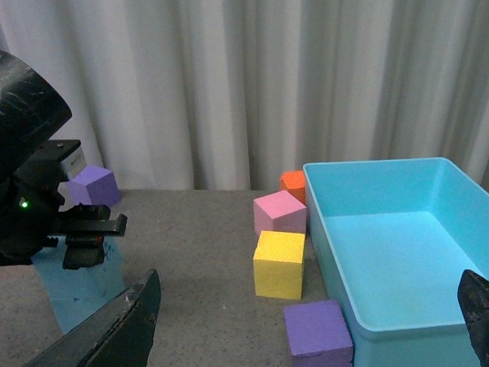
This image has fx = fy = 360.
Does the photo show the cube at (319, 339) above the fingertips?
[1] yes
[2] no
2

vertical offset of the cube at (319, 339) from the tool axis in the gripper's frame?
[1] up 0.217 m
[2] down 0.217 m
2

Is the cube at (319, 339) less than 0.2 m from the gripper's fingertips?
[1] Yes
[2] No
2

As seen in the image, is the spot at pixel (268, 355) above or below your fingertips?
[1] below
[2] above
1

